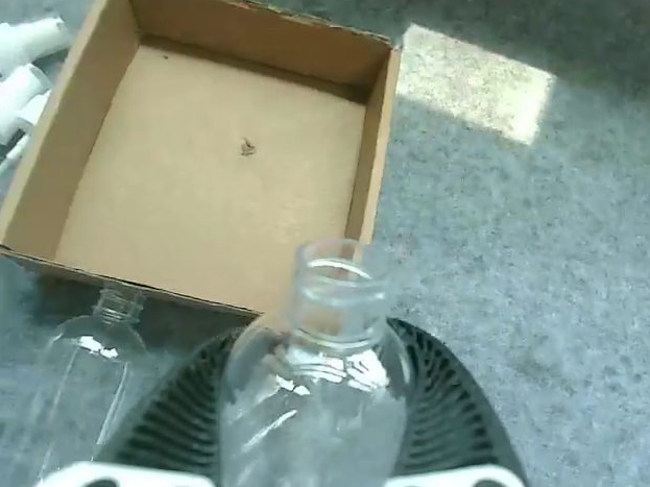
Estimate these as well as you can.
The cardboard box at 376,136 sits 23.6 cm from the camera.
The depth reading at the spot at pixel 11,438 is 20.8 cm.
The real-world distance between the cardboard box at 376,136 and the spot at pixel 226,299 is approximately 11.1 cm.
